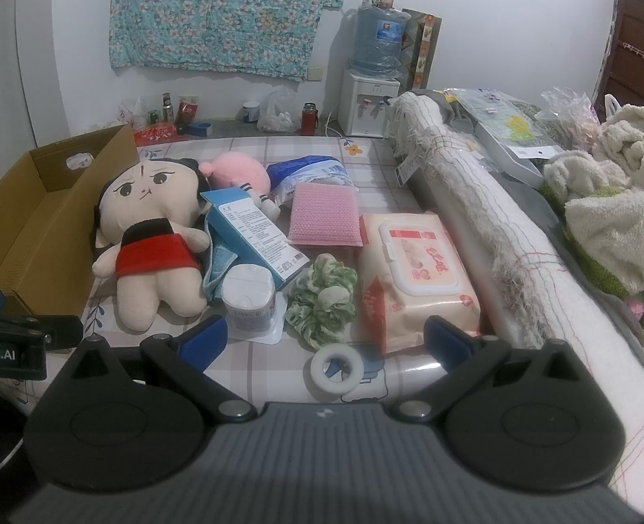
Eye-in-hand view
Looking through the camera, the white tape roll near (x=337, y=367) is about 254 mm away.
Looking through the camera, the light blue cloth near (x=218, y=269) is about 287 mm away.
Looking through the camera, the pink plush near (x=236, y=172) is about 406 mm away.
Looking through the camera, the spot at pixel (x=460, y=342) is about 97 mm away.
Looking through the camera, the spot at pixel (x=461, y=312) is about 274 mm away.
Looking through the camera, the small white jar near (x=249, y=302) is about 234 mm away.
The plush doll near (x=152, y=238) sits 270 mm from the camera.
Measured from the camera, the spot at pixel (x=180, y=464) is 42 mm away.
